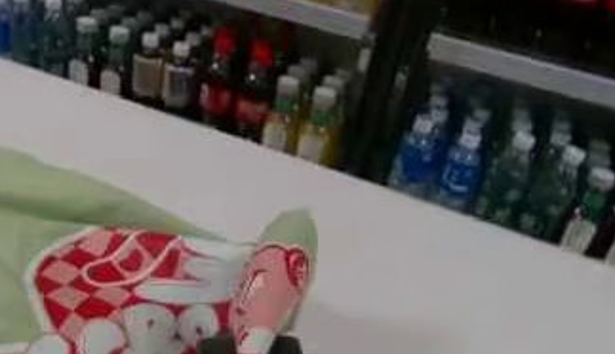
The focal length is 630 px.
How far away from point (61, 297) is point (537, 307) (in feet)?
0.78

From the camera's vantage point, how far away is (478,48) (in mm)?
1036

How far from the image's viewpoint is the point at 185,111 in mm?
1244

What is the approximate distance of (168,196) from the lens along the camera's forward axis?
35.1 centimetres

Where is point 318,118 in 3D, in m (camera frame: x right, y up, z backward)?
(0.017, 0.106, -1.181)

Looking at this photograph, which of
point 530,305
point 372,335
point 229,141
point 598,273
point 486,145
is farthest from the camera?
point 486,145

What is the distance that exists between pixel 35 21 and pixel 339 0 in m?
0.63

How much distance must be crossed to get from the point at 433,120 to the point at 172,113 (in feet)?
1.63

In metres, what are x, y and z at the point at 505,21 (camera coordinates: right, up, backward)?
(0.309, 0.244, -1.056)

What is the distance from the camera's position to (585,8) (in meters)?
1.02

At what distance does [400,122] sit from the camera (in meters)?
1.18

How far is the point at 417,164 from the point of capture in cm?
114.6

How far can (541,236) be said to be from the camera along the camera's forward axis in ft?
3.76

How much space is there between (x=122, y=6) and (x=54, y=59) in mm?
194

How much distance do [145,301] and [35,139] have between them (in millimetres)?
171

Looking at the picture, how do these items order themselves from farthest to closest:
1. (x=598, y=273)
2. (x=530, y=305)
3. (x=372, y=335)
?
(x=598, y=273) > (x=530, y=305) > (x=372, y=335)

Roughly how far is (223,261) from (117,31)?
1.07m

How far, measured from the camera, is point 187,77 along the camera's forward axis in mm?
1207

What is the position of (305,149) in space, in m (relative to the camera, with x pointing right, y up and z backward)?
(-0.008, 0.051, -1.200)

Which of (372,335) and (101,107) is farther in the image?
(101,107)

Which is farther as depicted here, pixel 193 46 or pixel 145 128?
pixel 193 46

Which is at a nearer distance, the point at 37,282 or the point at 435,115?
the point at 37,282

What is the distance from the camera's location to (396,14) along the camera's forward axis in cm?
98.3
